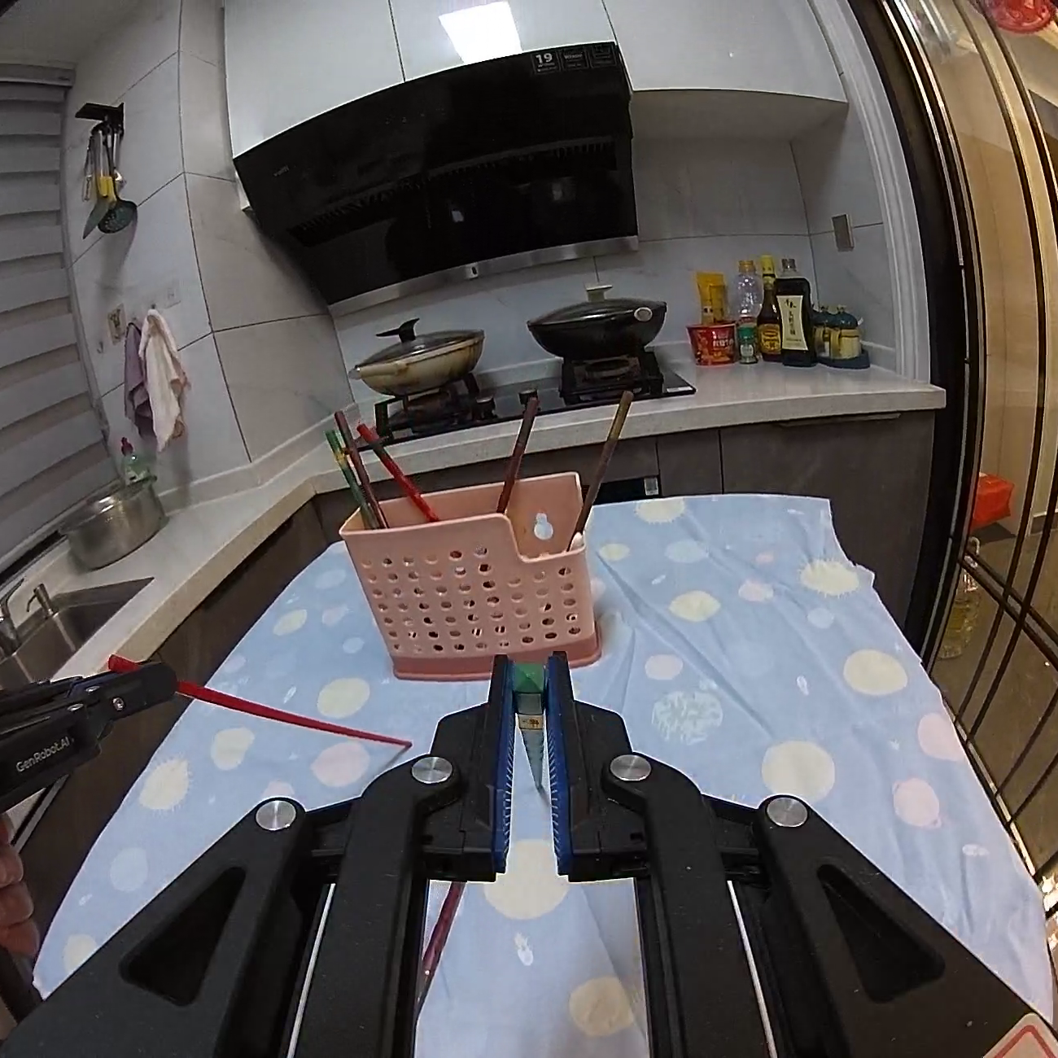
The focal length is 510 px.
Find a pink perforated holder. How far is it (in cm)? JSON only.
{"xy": [472, 585], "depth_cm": 37.9}
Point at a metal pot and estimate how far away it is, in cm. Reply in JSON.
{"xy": [599, 328], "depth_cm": 97.5}
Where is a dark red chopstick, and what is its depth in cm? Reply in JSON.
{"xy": [368, 435], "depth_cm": 39.5}
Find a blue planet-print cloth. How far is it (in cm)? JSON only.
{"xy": [753, 662], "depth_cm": 36.8}
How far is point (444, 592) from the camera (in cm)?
38.7
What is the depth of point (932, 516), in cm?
88.8
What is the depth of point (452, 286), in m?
1.292
